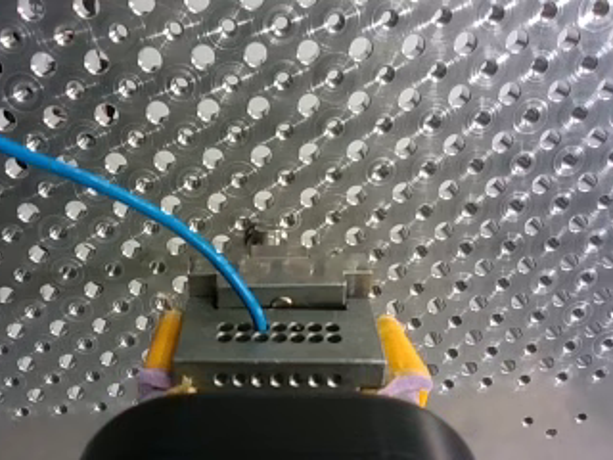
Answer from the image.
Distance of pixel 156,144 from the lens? 229 mm
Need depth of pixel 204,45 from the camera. 215 mm
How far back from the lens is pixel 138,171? 233 mm
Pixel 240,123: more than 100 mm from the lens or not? yep
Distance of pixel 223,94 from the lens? 223 mm
